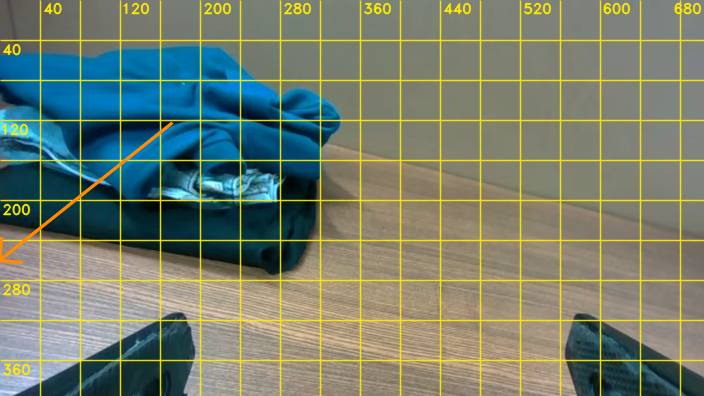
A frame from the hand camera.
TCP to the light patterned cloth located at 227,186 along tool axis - 23 cm
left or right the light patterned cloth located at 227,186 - left
